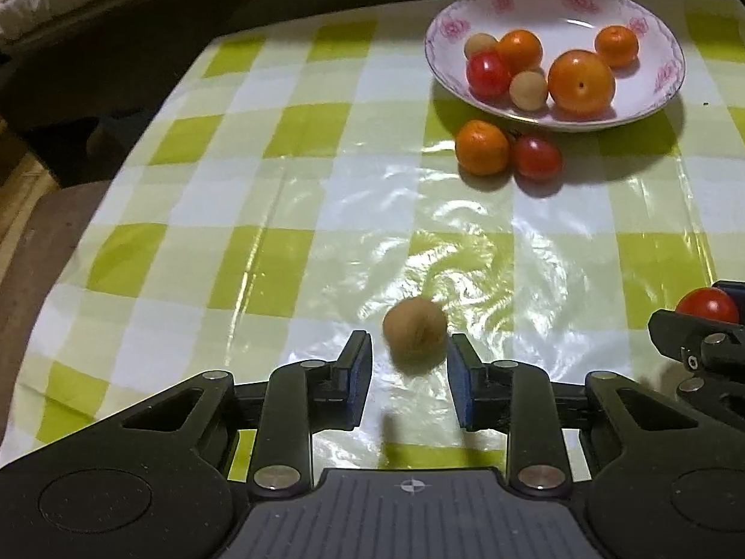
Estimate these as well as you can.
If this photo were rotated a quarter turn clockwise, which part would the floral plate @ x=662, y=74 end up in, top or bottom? Bottom
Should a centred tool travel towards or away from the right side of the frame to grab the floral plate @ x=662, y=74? Towards
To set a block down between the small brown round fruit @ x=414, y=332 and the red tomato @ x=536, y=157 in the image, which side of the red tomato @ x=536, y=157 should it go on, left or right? Left
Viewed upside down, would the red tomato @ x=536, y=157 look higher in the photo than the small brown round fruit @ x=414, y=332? No
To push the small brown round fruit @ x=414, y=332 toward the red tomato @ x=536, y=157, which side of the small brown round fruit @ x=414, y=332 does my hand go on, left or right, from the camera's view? Left
